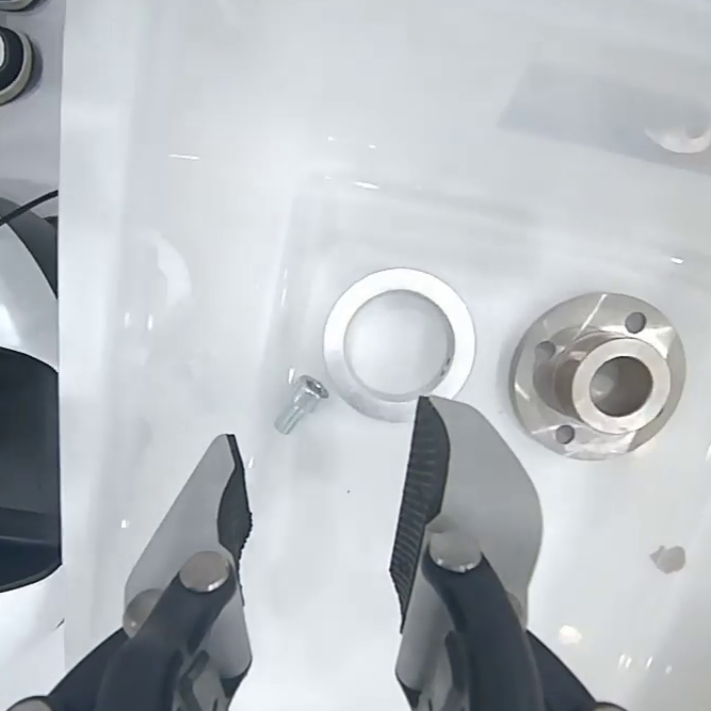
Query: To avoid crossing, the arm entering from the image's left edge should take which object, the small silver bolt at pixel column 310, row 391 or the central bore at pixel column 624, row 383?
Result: the small silver bolt
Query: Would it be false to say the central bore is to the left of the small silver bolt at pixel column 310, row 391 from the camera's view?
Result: yes
